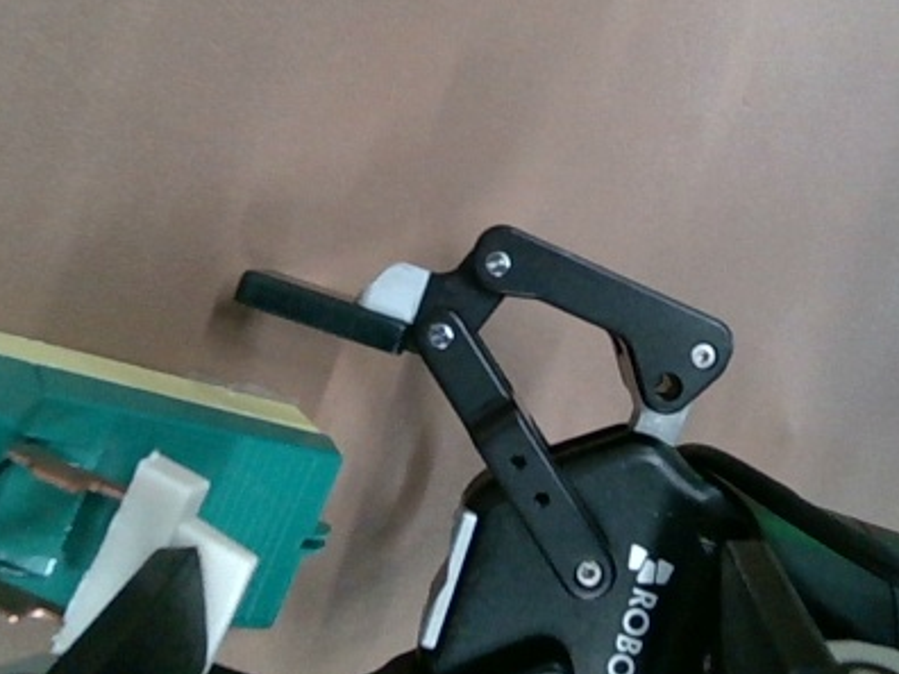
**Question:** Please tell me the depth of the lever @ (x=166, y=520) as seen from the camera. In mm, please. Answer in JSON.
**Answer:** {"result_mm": 146}

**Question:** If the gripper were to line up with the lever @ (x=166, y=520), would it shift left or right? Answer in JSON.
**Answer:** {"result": "left"}

